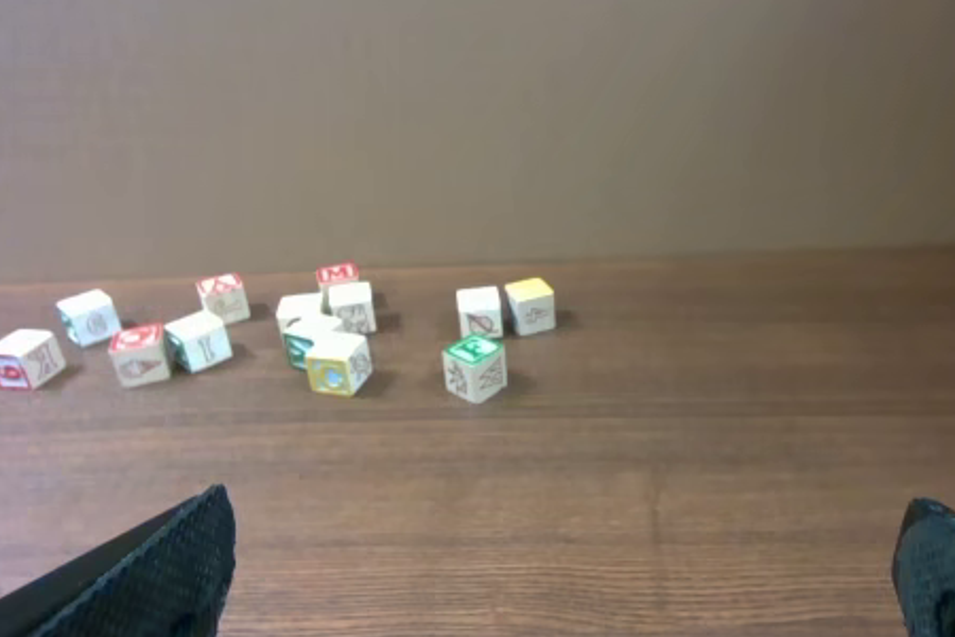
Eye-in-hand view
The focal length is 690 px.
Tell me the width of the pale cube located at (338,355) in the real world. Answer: 4.2 cm
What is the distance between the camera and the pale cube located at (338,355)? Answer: 44.2 cm
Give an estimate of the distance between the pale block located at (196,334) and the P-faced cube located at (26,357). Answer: 11.0 cm
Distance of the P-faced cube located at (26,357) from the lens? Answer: 46.2 cm
